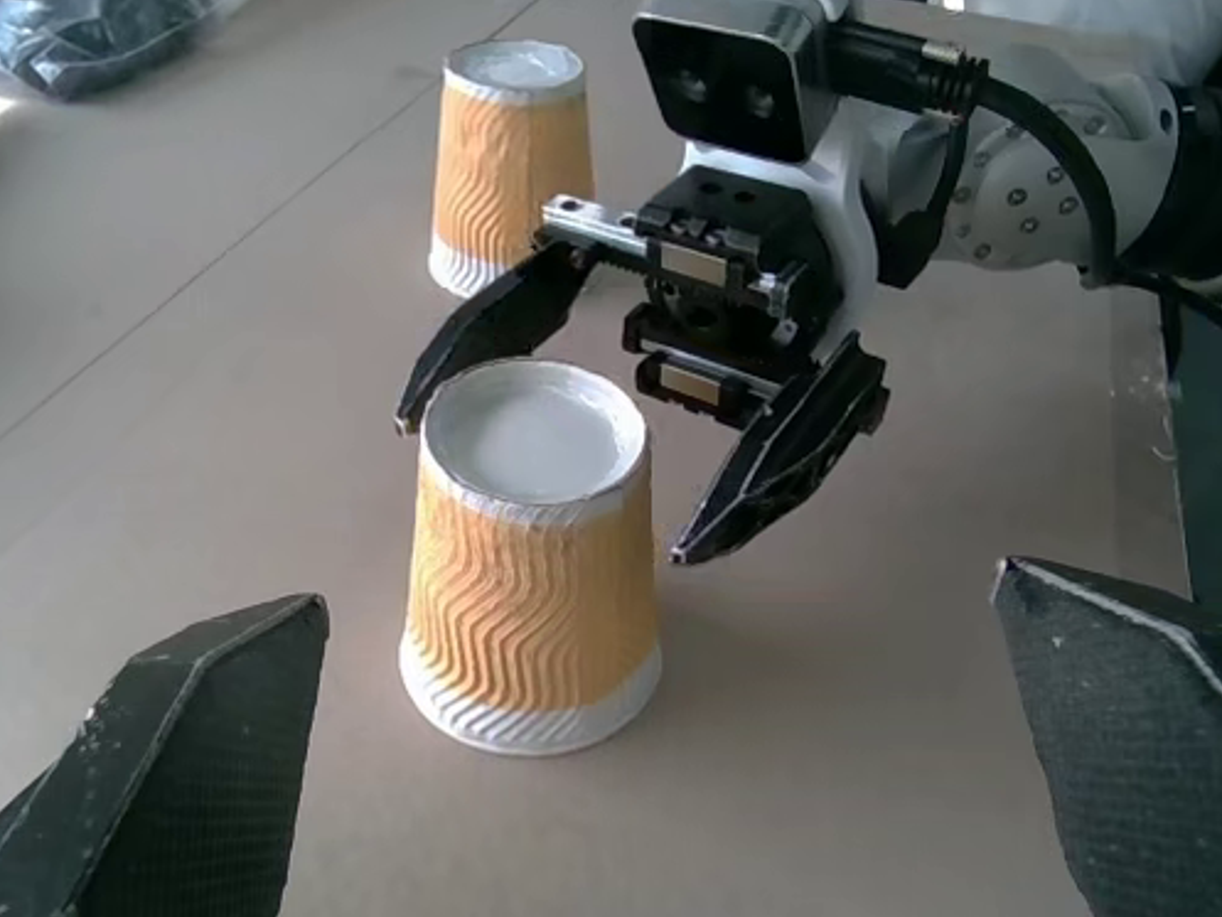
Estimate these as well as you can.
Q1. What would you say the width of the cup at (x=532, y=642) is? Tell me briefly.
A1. The cup at (x=532, y=642) is roughly 2.4 in across.

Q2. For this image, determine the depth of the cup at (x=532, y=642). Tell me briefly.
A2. The cup at (x=532, y=642) is at a depth of 9.6 in.

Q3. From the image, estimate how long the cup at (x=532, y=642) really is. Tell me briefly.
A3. In real life, the cup at (x=532, y=642) is about 4.1 in long.

